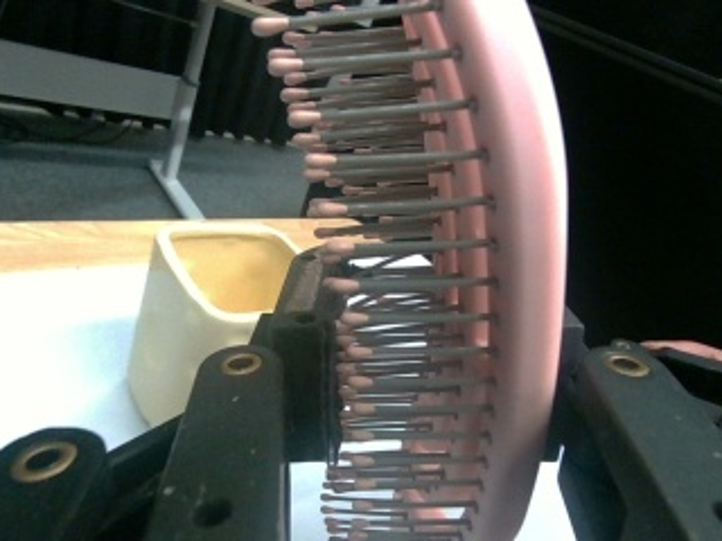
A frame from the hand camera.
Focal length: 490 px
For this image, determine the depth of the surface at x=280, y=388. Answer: 6.9 centimeters.
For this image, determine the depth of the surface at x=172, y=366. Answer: 24.5 centimeters.
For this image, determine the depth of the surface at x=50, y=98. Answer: 147.7 centimeters.
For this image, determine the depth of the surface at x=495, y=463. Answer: 7.7 centimeters.
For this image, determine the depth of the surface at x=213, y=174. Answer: 207.3 centimeters.
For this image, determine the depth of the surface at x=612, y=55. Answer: 106.9 centimeters.
